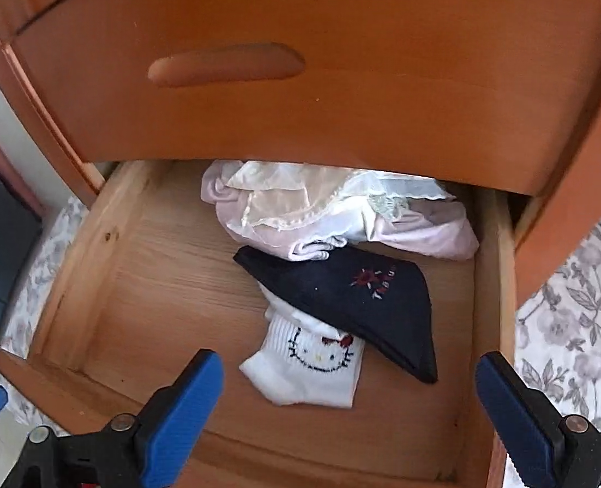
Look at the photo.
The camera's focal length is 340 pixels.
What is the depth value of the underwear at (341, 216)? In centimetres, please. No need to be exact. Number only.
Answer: 21
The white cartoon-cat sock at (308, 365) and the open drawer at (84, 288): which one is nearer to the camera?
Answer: white cartoon-cat sock
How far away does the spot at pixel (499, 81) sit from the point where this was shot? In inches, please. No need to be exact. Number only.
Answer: 5
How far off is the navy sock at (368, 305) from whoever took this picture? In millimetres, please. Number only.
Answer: 200
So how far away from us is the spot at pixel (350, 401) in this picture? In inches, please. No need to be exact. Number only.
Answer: 8
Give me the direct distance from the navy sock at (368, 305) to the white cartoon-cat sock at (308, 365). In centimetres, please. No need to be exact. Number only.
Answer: 6
